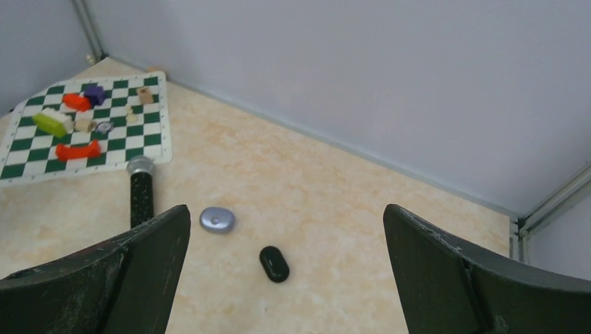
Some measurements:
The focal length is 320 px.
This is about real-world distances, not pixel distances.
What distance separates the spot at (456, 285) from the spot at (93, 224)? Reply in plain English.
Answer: The straight-line distance between the spot at (456, 285) and the spot at (93, 224) is 64.3 centimetres.
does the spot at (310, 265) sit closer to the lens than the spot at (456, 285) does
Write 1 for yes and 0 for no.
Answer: 0
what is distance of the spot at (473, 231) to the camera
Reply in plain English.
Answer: The distance from the camera to the spot at (473, 231) is 65.7 centimetres.
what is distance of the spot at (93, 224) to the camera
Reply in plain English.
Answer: Looking through the camera, the spot at (93, 224) is about 57.8 centimetres away.
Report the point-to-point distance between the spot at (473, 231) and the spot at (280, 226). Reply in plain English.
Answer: The Euclidean distance from the spot at (473, 231) to the spot at (280, 226) measures 39.5 centimetres.
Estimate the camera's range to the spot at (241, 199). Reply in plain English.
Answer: From the viewpoint of this photo, the spot at (241, 199) is 64.7 centimetres away.
